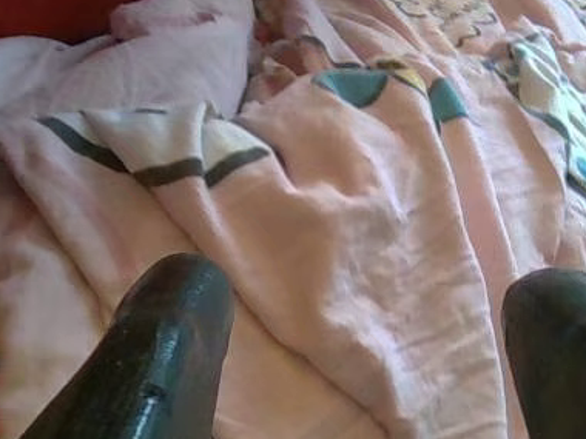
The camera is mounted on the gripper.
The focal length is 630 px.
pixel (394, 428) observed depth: 0.26 m
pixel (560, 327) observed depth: 0.08 m
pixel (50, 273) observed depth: 0.27 m
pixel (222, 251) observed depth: 0.28 m
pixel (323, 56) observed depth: 0.53 m
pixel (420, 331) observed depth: 0.28 m
